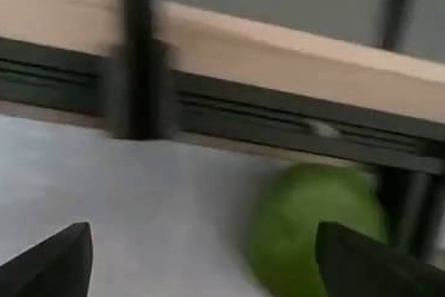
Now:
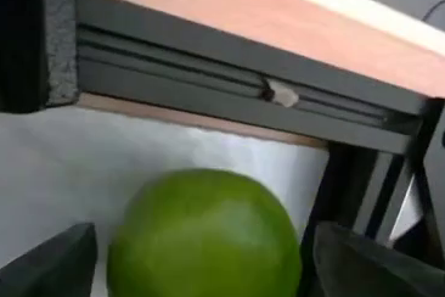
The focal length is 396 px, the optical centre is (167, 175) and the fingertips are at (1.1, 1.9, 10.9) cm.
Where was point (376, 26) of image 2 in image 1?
[409, 74]
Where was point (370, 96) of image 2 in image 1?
[401, 129]
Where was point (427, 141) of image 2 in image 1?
out of view
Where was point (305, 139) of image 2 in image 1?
[353, 162]
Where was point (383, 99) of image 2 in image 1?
[414, 130]
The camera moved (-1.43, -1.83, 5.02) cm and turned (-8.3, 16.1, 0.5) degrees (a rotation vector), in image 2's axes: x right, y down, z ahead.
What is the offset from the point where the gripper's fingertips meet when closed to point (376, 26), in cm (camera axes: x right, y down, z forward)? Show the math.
Match in image 1: (409, 74)
Lens distortion: small
Without the rotation = (409, 74) rotated by (8.3, -16.1, -0.5) degrees = (282, 25)
Parallax in x = 282 - 376 = -94 px
Pixels from centre = 282 - 167 = 115 px
Depth = (focal length × move right - pixels from centre × move ahead) / parallax = (396 × (-1.43) - 115 × 5.02) / (-94) = (-566.28 - 577.3) / (-94) = -1143.58 / (-94) = 12.2 cm
Right of the camera = (x - centre x) × depth / focal length = (376 - 167) × 12.2 / 396 = 6.4 cm
Down from the camera = (y - centre y) × depth / focal length = (26 - 175) × 12.2 / 396 = -4.6 cm
From the fingertips = (right, down, depth) - fingertips = (6.4, -4.6, 12.2) - (1.1, 1.9, 10.9) = (5.3, -6.5, 1.3) cm
Between the fingers? no
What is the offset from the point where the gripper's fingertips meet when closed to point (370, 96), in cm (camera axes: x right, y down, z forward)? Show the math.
Match in image 1: (401, 129)
Lens distortion: small
Without the rotation = (401, 129) rotated by (8.3, -16.1, -0.5) degrees = (272, 76)
Parallax in x = 272 - 370 = -98 px
Pixels from centre = 272 - 167 = 105 px
Depth = (focal length × move right - pixels from centre × move ahead) / parallax = (396 × (-1.43) - 105 × 5.02) / (-98) = (-566.28 - 527.1) / (-98) = -1093.38 / (-98) = 11.2 cm
Right of the camera = (x - centre x) × depth / focal length = (370 - 167) × 11.2 / 396 = 5.7 cm
Down from the camera = (y - centre y) × depth / focal length = (96 - 175) × 11.2 / 396 = -2.2 cm
From the fingertips = (right, down, depth) - fingertips = (5.7, -2.2, 11.2) - (1.1, 1.9, 10.9) = (4.6, -4.1, 0.3) cm
Between the fingers? no
